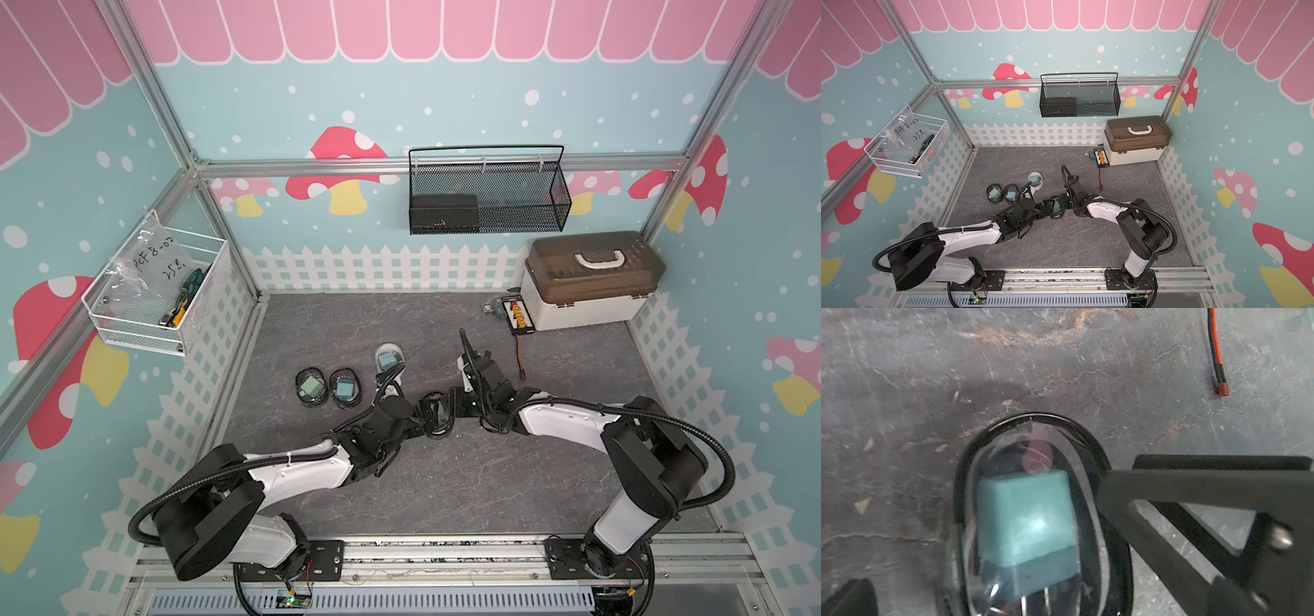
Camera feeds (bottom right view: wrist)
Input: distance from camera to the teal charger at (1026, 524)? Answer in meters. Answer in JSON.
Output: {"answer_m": 0.157}
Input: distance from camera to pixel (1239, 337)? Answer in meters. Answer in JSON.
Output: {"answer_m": 0.423}
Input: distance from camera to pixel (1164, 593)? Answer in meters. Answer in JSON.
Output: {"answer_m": 0.263}
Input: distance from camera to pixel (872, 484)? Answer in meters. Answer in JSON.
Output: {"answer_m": 0.157}
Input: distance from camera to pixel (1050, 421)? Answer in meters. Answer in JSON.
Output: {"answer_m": 0.175}
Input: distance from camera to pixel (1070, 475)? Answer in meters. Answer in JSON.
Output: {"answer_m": 0.178}
